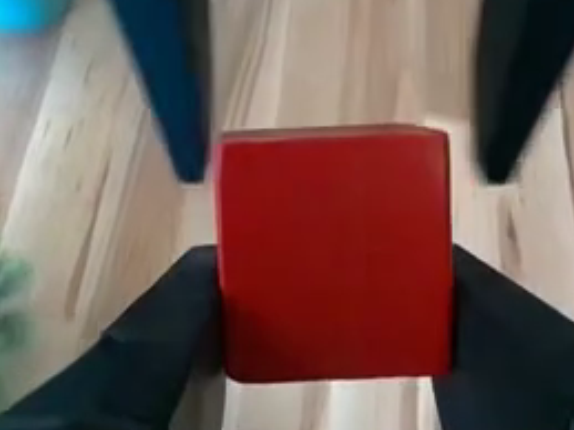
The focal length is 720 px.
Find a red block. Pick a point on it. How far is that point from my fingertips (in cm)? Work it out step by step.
Where the fingertips would meet: pixel (328, 285), depth ≈ 11.0 cm
Red block: pixel (333, 193), depth ≈ 8.9 cm
Forward = object depth − fingertip depth = 8.9 − 11.0 = -2.1 cm
Right of the fingertips ≈ -0.1 cm
Down from the fingertips ≈ -1.5 cm
Distance = √(forward² + right² + down²) = √((-2.1)² + (-0.1)² + (-1.5)²) = 2.6 cm
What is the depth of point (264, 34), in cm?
45.4
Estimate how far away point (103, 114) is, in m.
0.415
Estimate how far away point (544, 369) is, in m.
0.068
